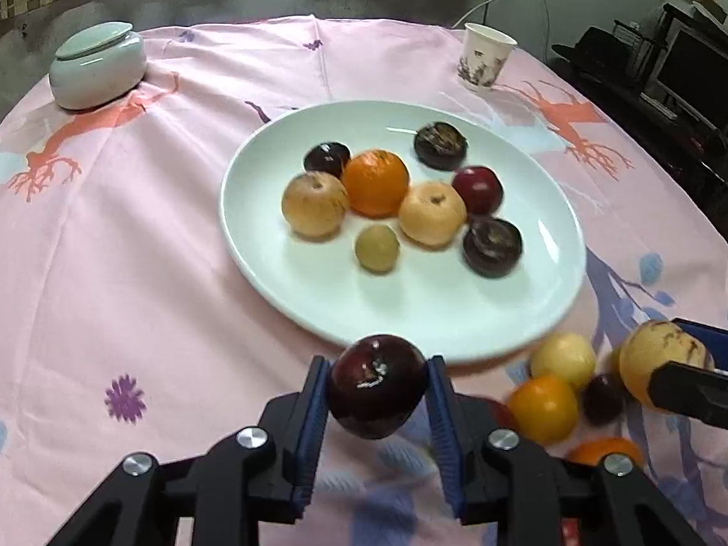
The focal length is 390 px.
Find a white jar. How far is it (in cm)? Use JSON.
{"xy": [101, 63], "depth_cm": 31.7}
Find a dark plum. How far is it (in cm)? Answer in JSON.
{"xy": [493, 244], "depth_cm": 24.2}
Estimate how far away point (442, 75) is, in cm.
48.3
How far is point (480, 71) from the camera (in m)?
0.450
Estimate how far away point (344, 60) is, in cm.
46.9
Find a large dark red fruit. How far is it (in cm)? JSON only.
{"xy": [377, 380], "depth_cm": 10.3}
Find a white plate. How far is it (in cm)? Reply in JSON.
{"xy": [457, 315], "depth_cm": 22.8}
